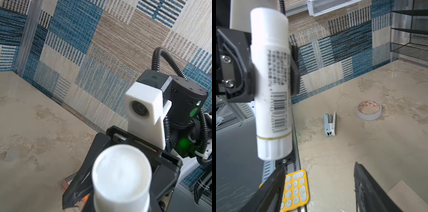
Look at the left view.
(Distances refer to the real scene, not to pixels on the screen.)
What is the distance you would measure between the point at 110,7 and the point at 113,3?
0.020m

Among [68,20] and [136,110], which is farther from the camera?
[68,20]

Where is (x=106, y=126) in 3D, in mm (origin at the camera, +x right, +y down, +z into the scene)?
(4, 94, 810)

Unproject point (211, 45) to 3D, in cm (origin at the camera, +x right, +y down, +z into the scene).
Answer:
(38.6, -20.8, 56.7)

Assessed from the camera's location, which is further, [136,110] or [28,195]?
[28,195]

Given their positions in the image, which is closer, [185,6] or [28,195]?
[28,195]

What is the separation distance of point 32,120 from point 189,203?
0.676 metres

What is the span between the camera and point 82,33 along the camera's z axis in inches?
29.20

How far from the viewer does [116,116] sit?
0.775 m

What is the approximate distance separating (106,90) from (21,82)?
0.390 meters

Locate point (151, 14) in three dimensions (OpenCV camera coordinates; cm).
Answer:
(17.6, -32.7, 61.8)

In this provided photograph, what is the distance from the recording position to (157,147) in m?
0.198

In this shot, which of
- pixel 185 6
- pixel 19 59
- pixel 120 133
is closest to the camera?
pixel 120 133

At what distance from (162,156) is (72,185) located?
105mm

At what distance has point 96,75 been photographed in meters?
0.763

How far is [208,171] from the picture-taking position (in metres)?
0.665

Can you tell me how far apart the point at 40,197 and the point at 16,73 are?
2.028ft

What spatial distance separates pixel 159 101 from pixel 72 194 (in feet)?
0.391

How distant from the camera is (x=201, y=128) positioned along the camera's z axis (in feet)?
0.877

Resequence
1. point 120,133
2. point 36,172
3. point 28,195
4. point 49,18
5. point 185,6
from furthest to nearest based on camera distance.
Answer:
point 49,18
point 185,6
point 36,172
point 28,195
point 120,133

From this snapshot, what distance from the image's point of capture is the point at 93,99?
0.798m

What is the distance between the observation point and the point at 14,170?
44.5 cm

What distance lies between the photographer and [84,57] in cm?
76.5
